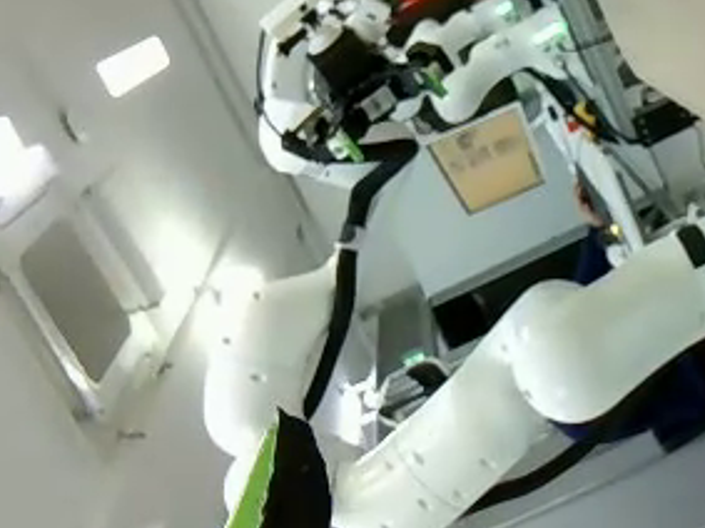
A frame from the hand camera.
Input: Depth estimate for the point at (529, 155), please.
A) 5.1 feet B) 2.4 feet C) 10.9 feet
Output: C
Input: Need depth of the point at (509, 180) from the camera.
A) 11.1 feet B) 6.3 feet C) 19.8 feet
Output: A
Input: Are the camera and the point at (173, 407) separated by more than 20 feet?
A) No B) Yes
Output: A
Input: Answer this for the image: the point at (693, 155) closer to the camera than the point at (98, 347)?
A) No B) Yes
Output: B
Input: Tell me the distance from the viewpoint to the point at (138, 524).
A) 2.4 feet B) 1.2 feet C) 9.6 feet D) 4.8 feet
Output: C
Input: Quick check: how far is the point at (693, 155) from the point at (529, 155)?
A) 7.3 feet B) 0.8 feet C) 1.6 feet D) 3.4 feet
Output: D
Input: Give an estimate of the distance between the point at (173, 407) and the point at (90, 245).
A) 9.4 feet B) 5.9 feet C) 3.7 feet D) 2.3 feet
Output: D
